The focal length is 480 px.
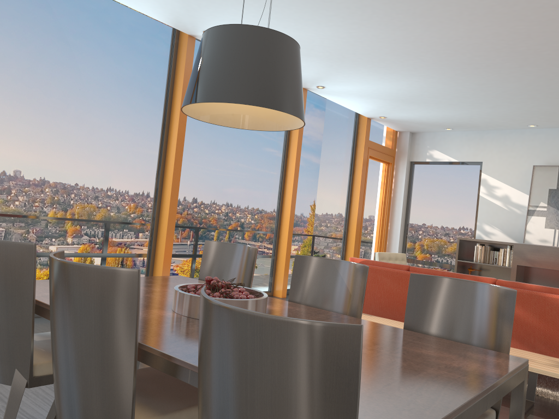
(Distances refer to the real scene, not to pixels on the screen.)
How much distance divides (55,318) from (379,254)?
5837mm

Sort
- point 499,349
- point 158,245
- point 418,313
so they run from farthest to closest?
1. point 158,245
2. point 418,313
3. point 499,349

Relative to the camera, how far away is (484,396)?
1462 millimetres

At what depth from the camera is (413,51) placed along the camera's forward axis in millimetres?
5318

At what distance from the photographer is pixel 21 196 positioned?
442cm

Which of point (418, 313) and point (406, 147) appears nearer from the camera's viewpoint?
point (418, 313)

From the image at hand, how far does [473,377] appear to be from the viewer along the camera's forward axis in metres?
1.58

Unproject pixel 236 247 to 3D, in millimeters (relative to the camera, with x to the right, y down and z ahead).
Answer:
(-289, 281, 3225)

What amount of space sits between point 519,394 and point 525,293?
2.16m

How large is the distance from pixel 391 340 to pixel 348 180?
6.88 metres

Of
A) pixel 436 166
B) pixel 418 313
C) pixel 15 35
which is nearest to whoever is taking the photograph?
pixel 418 313

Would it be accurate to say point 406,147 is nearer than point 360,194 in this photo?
No

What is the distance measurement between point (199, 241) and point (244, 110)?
12.6 feet

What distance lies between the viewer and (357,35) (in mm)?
5039

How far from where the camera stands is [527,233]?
792 cm

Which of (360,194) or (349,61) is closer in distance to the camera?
(349,61)

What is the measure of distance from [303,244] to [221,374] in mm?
6787

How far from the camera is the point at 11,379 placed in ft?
6.36

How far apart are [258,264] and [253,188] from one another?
1116 mm

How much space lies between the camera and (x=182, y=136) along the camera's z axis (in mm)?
5554

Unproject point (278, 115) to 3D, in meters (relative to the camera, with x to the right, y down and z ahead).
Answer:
(0.00, -0.45, 2.43)

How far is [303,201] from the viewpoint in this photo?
25.4 feet

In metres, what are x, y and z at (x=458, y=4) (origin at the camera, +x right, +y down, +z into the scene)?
(1.53, -1.72, 4.14)
